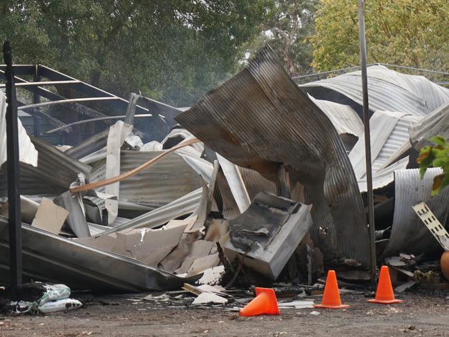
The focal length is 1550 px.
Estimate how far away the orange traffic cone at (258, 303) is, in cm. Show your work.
Edge pixels: (239, 311), (279, 311)
Actual size ≈ 34.7 cm
Apparent size = 279 − 239 = 40 px
Distance from the camera = focal length × actual size / apparent size = 1550 × 34.7 / 40 = 1344.6 cm
